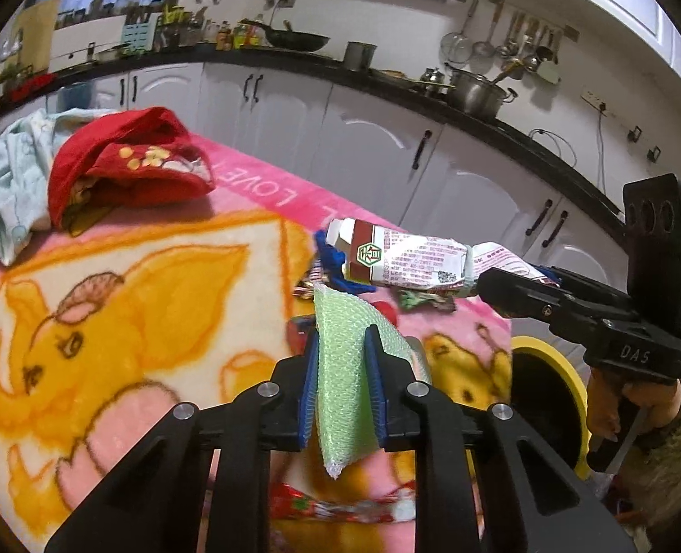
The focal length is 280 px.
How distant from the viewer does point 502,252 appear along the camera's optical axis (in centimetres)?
14.1

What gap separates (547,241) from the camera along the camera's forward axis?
617 millimetres

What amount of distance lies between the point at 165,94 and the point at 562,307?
1520mm

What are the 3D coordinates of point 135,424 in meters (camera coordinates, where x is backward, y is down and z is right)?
(-0.128, 0.101, -0.138)

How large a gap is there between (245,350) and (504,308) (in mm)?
179

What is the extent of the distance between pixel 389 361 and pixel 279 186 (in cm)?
35.7

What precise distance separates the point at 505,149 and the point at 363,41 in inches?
40.17

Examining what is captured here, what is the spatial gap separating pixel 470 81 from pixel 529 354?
92.5cm

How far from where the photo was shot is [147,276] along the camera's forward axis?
0.703ft

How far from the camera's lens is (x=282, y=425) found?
0.067m

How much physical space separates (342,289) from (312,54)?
136.1 centimetres

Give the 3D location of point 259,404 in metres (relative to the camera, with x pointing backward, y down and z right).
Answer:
(-0.071, 0.037, -0.023)

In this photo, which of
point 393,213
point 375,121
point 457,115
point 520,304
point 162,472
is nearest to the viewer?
point 162,472

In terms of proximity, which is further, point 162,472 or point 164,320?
point 164,320

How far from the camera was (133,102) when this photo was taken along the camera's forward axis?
79.5 centimetres

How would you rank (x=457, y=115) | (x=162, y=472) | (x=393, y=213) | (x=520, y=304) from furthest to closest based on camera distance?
(x=393, y=213) → (x=457, y=115) → (x=520, y=304) → (x=162, y=472)

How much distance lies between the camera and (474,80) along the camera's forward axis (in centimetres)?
72.5

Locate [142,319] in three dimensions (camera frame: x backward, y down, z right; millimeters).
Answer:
(-185, 36, -164)

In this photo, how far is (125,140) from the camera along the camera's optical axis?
0.697ft

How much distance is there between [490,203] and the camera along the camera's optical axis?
68.2cm

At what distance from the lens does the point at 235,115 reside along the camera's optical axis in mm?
1044

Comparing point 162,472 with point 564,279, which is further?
point 564,279
